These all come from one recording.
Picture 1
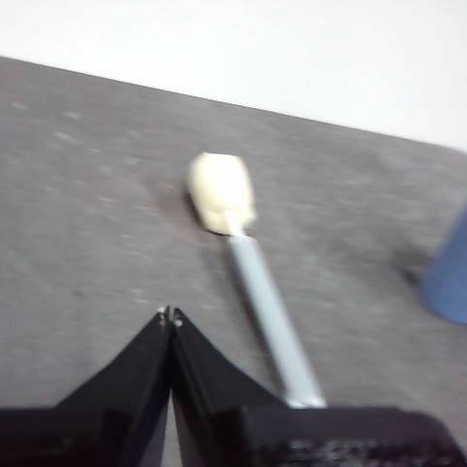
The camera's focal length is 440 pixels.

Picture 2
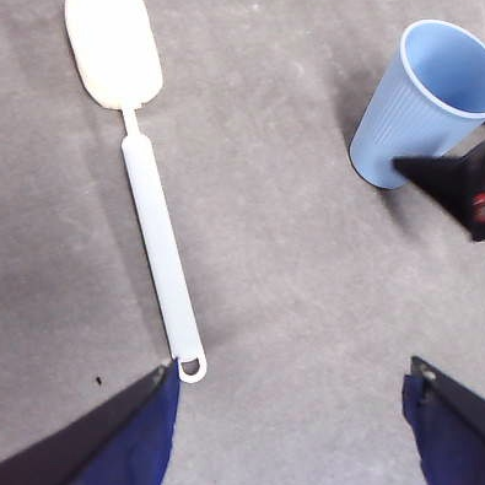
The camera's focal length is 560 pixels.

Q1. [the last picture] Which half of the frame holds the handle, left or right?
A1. left

